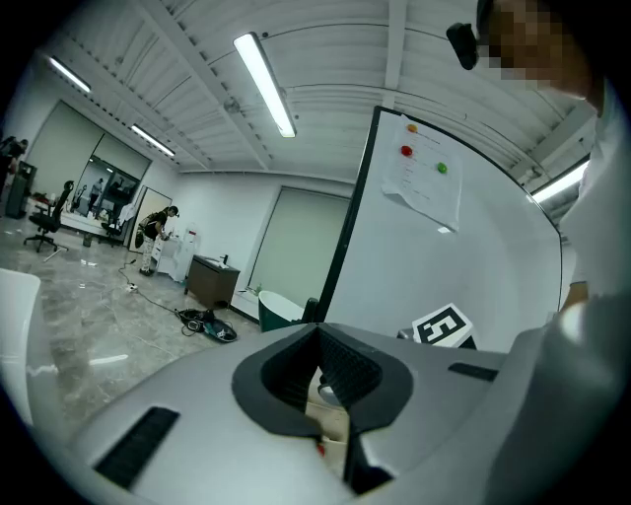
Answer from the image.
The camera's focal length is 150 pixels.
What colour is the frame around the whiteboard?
Black

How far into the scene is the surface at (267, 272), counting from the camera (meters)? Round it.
about 2.6m

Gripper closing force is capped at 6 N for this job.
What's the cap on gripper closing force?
The gripper closing force is capped at 6 N.

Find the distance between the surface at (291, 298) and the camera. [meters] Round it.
about 2.4m

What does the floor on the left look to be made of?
Polished stone or tile

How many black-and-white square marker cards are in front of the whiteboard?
One

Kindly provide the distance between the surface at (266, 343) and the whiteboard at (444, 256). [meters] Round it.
about 0.4m

